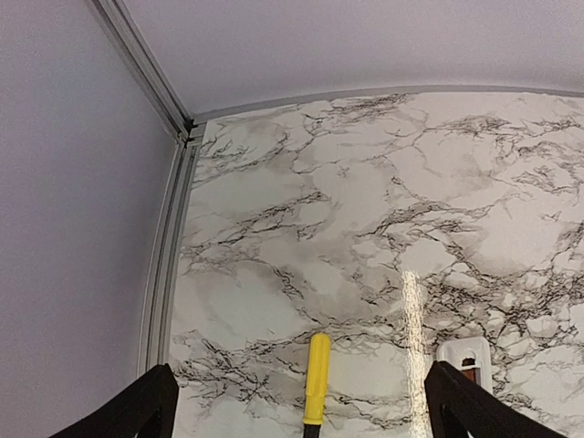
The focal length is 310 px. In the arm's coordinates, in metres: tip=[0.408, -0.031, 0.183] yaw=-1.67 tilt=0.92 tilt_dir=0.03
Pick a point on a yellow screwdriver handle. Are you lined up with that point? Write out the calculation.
Yellow screwdriver handle: pixel (317, 376)
Going straight down, the gripper lands at: (336, 379)
Error right in the image ≈ -0.015 m
Error up in the image ≈ 0.003 m
Image right, in the arm's axes = (cos(yaw), sin(yaw)) = (cos(-1.67), sin(-1.67)) = (-0.099, -0.995)
Image up, in the arm's axes = (-sin(yaw), cos(yaw)) = (0.995, -0.099)
Move = error right × image right + error up × image up = -0.015 × (-0.099, -0.995) + 0.003 × (0.995, -0.099) = (0.004, 0.015) m
New position = tip + move = (0.408, -0.031) + (0.004, 0.015) = (0.412, -0.016) m
Length of the move = √(0.004² + 0.015²) = 0.016 m
Lined up (within 0.02 m)? 0.016 < 0.02, so yes
